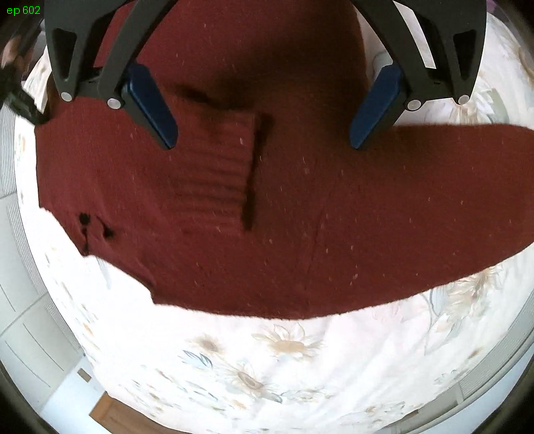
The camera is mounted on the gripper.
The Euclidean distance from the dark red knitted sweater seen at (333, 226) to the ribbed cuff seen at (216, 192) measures 3.7 in.
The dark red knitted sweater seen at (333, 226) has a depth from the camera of 5.9 in.
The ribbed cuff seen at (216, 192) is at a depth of 6.2 in.
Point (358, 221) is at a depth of 5.7 in.
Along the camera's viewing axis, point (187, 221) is 6.6 in out.
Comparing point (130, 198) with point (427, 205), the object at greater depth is point (130, 198).
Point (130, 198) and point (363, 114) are 8.4 in apart.
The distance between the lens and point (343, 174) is 5.4 in.
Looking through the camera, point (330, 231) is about 5.9 in away.
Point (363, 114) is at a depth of 3.6 in.
